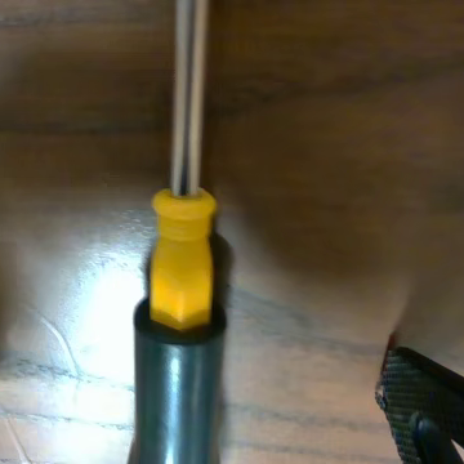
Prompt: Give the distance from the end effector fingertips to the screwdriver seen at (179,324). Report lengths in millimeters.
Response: 27 mm

